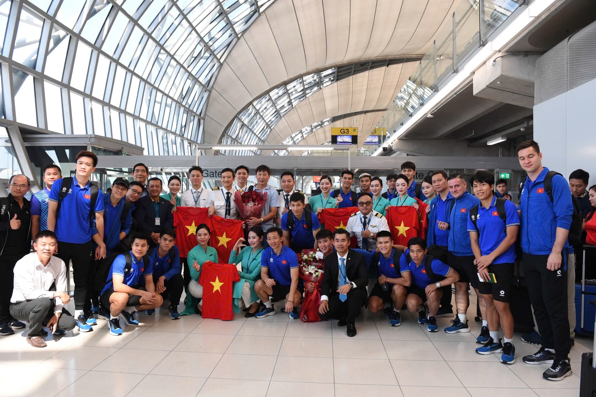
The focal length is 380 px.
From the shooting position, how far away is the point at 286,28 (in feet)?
78.1

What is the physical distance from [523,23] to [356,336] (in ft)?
20.7

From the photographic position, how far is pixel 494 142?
18.8 m

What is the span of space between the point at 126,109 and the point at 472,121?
48.9 feet

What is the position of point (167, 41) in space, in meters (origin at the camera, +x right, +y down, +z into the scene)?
(-6.03, -7.28, 17.52)

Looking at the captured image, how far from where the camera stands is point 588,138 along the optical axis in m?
5.81

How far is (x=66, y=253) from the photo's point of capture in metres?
4.89

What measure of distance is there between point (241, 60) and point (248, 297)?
21.8 meters

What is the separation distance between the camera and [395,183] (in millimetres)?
7031

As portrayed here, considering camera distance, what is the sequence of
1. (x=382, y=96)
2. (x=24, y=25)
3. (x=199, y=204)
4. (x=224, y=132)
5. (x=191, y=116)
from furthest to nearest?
1. (x=382, y=96)
2. (x=224, y=132)
3. (x=191, y=116)
4. (x=24, y=25)
5. (x=199, y=204)

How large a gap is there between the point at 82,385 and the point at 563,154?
7579mm

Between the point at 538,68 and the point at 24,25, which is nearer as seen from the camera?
the point at 538,68

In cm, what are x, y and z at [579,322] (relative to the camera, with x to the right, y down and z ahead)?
(344, 152, 462)

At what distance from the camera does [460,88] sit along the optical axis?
11.4 meters

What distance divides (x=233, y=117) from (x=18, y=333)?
25848mm

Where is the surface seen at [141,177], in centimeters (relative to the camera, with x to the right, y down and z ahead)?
(-250, -34, 604)

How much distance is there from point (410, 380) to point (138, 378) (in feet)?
8.61

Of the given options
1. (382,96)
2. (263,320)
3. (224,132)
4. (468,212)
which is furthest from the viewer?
(382,96)

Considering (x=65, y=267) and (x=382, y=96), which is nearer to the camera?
(x=65, y=267)

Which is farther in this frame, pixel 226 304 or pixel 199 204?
pixel 199 204

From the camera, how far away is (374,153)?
26.3m

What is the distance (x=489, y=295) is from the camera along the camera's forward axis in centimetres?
431

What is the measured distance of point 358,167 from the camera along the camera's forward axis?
14781 mm
